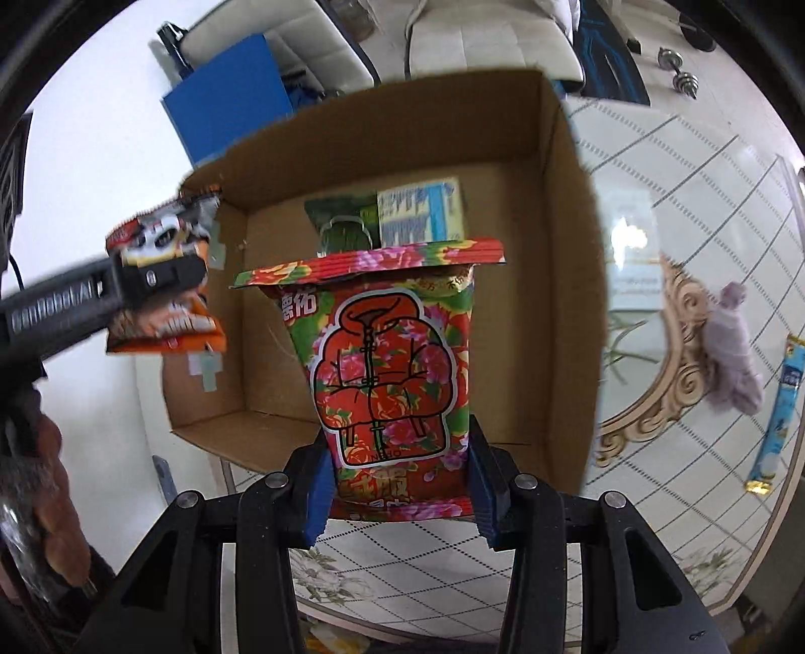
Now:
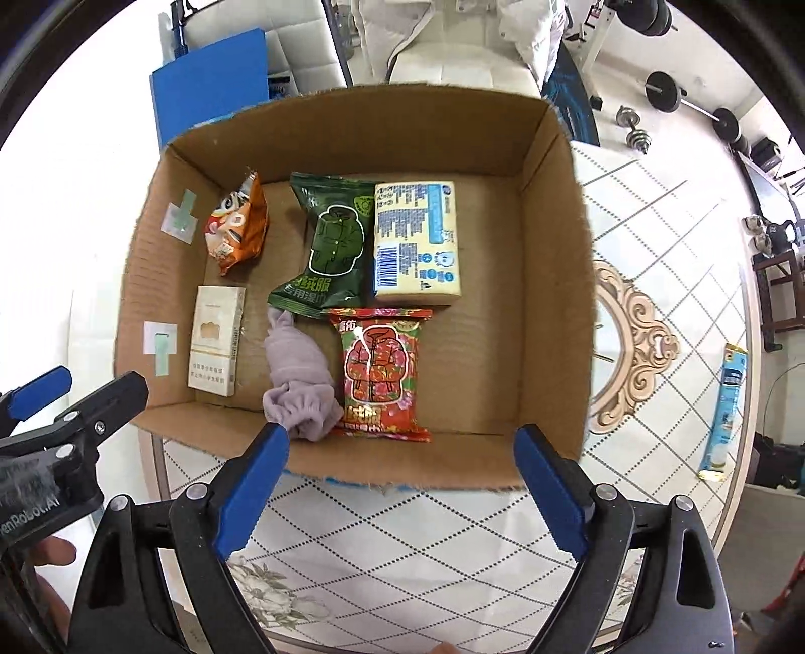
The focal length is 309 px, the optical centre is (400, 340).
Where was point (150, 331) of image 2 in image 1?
[194, 354]
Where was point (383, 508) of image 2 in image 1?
hidden
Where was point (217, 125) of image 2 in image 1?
[216, 161]
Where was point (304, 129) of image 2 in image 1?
[296, 150]
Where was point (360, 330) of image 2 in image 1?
hidden
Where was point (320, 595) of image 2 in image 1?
[365, 578]
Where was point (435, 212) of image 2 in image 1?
[437, 215]
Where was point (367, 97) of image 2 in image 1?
[341, 108]
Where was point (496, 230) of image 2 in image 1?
[518, 221]
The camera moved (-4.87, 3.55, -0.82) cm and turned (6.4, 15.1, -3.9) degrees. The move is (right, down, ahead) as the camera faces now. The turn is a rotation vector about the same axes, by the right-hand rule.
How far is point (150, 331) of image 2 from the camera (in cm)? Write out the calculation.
Match in image 1: (194, 354)
Lens distortion: too large to triangulate
Depth ~ 21.4 cm
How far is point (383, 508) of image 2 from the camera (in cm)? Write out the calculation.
Match in image 1: hidden, so can't triangulate
Depth ~ 25.8 cm
